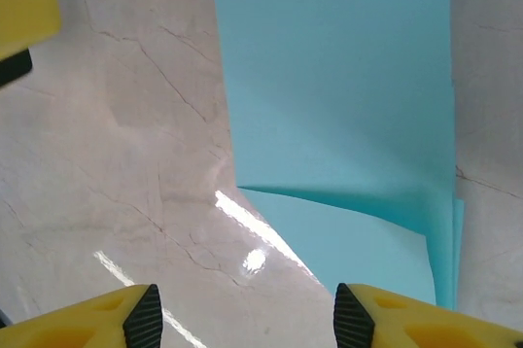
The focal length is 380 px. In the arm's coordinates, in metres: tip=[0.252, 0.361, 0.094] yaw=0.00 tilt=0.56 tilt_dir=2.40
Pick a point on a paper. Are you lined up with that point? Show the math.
Paper: at (333, 21)
Going straight down, the gripper lands at: (326, 221)
Offset right in the image ≈ 0.003 m
Offset up in the image ≈ 0.085 m
Image right, in the arm's axes = (cos(yaw), sin(yaw)) = (cos(0.00), sin(0.00)) = (1.000, 0.000)
Image up, in the arm's axes = (-sin(yaw), cos(yaw)) = (0.000, 1.000)
Move = offset right × image right + offset up × image up = 0.003 × (1.000, 0.000) + 0.085 × (0.000, 1.000) = (0.003, 0.085) m
Goal = tip + move = (0.252, 0.361) + (0.003, 0.085) = (0.255, 0.446) m
Length of the move = √(0.003² + 0.085²) = 0.085 m
Lined up (within 0.02 m)? 0.085 ≥ 0.02, so no
